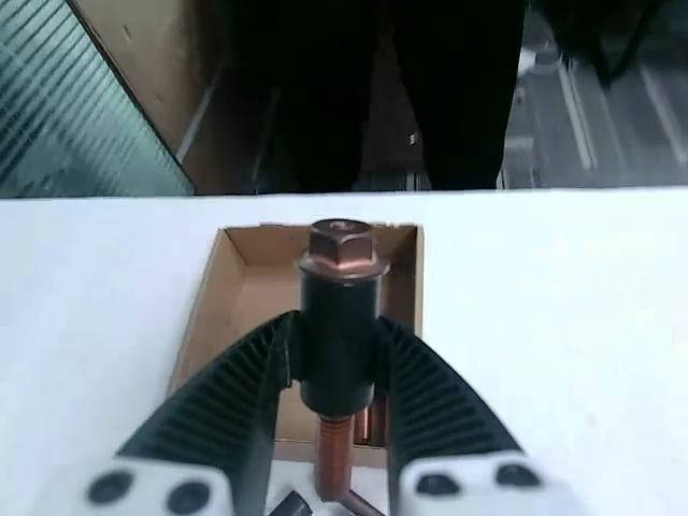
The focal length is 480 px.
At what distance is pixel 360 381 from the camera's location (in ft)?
0.44

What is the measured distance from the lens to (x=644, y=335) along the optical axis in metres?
0.32

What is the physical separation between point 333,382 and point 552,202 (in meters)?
0.32

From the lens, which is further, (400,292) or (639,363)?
(400,292)

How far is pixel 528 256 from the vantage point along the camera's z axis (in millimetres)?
370

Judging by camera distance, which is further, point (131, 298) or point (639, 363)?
point (131, 298)

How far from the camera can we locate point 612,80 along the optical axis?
144.9 centimetres

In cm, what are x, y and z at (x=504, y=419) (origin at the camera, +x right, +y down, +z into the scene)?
(9.5, 10.1, 30.5)

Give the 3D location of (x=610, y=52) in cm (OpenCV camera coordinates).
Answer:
(81.2, -65.3, 153.8)

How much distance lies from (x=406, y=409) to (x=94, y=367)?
352mm

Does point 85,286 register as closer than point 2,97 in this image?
Yes

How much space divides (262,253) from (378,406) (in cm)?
15.2

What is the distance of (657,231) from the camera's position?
365 mm

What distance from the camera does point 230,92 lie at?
1461 mm

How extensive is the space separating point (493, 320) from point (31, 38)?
942 millimetres

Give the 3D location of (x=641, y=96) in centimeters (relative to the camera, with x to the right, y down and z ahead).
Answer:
(83.5, -47.1, 141.1)

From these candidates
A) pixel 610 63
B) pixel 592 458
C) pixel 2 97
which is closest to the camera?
pixel 592 458

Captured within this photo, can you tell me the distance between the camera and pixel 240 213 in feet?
1.46

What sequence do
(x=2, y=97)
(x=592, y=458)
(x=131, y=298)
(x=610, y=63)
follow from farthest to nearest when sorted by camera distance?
(x=610, y=63), (x=2, y=97), (x=131, y=298), (x=592, y=458)

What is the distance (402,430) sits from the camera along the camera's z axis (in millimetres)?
91

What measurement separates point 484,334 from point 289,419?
0.15 metres

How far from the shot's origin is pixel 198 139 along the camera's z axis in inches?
50.95

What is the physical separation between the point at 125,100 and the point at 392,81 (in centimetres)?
60.4
